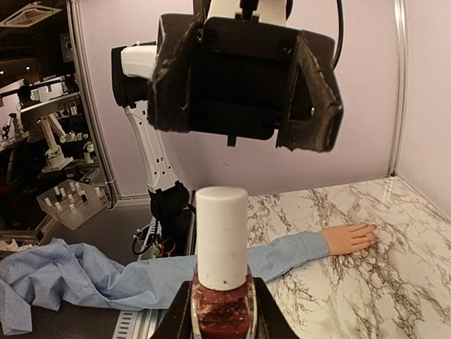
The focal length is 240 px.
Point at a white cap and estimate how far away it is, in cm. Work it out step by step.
Location: (221, 206)
Edge pixels: (197, 239), (246, 239)
Size in the image = 246 − 197 = 49 px
Physical size ≈ 1.4 cm
Depth = focal length × physical size ÷ size in the image = 240 × 1.4 ÷ 49 = 6.9 cm
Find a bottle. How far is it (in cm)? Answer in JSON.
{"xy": [223, 289], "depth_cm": 6.8}
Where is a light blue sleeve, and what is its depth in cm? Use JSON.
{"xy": [43, 275], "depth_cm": 38.2}
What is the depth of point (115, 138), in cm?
72.9
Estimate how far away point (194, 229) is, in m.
0.626
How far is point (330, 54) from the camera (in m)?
0.090
